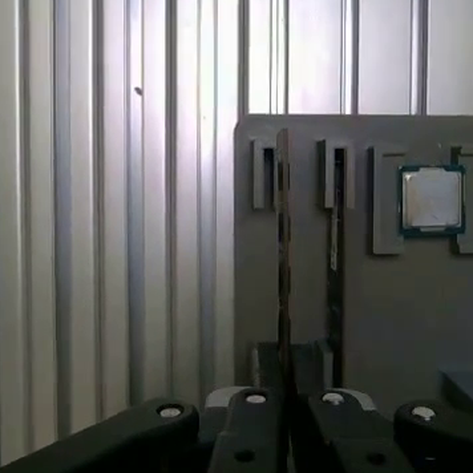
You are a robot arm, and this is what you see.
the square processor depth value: 275 mm
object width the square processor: 34 mm
